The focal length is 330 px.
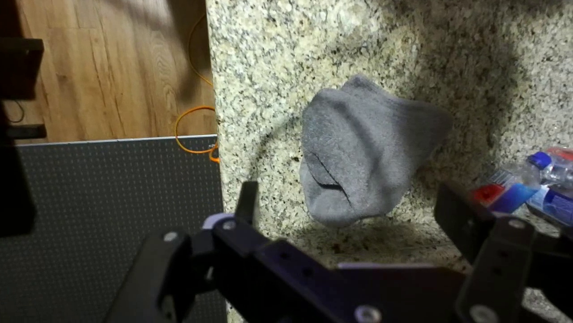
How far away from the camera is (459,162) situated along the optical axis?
25.19 inches

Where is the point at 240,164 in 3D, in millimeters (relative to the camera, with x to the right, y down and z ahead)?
(-84, 4, 579)

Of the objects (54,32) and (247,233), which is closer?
(247,233)

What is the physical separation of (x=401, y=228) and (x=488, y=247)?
23.33 inches

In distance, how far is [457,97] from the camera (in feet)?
1.951

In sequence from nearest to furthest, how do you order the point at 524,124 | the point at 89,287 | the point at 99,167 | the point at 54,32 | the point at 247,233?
the point at 247,233
the point at 524,124
the point at 54,32
the point at 99,167
the point at 89,287

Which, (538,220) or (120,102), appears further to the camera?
(120,102)

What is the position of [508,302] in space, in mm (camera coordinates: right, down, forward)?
(49, 31, 73)

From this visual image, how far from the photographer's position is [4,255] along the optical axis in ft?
4.897

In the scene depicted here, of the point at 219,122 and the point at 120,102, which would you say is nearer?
the point at 219,122

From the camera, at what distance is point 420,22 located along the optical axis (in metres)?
0.543

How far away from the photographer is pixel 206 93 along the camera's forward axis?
1.376 metres

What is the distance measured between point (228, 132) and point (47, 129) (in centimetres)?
118.6

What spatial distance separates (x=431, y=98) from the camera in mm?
590

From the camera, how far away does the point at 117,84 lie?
1323 mm

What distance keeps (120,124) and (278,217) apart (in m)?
1.051

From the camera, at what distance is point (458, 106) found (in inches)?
23.69

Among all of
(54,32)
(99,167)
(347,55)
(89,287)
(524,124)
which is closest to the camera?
(347,55)

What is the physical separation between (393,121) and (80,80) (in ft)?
4.273

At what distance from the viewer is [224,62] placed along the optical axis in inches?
20.54

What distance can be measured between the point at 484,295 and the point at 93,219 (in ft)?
5.602

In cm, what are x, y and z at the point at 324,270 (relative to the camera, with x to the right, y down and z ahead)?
(1.0, 2.9, 8.7)

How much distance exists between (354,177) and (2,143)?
1536mm
